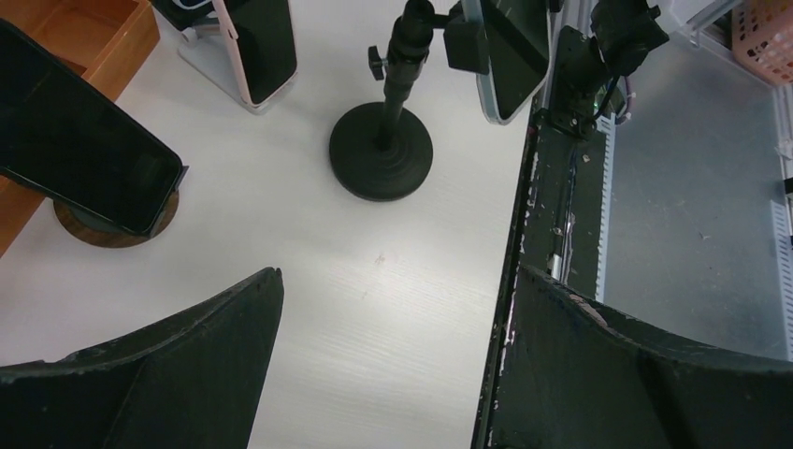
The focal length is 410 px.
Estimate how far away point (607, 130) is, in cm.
60.1
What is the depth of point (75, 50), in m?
0.380
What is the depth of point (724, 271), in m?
0.594
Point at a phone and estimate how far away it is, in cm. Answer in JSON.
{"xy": [80, 153], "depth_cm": 26.3}
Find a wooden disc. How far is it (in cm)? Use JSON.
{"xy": [94, 238], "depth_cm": 34.0}
